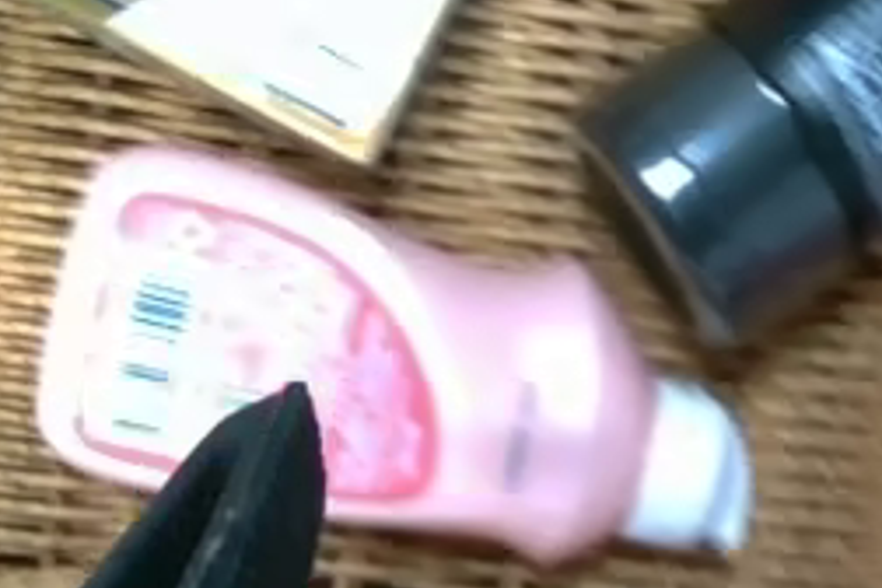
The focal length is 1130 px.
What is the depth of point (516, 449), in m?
0.186
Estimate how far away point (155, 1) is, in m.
0.169
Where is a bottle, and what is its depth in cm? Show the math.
Position in the image: (512, 435)
Edges: (57, 298), (740, 435)
Span in the image = √((740 - 57)² + (435 - 298)²) = 697 px
Physical span ≈ 11.7 cm
Distance = focal length · physical span / span in the image = 1130 · 11.7 / 697 = 19.0 cm
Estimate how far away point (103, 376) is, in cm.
18.2
